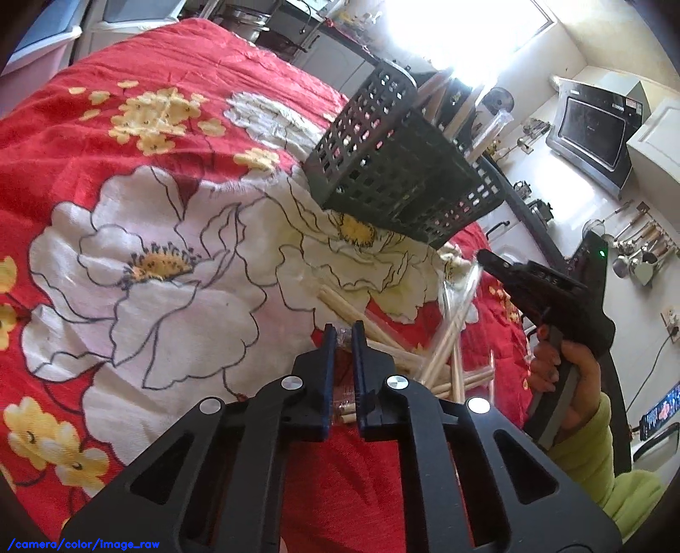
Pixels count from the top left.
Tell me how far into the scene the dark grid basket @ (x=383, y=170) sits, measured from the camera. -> I'd estimate 17.8 centimeters.
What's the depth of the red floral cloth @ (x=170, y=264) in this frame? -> Somewhere near 9.7 centimeters.
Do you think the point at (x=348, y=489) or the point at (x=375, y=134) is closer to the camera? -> That's the point at (x=348, y=489).
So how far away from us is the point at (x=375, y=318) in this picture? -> Somewhere near 16.5 centimeters.
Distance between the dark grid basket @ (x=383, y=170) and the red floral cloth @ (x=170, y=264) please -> Around 14.9 centimeters, point to point.
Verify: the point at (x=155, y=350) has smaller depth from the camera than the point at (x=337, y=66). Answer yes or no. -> yes
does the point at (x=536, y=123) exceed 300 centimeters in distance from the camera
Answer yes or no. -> no
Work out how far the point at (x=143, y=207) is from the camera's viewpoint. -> Depth: 9.5 centimeters.
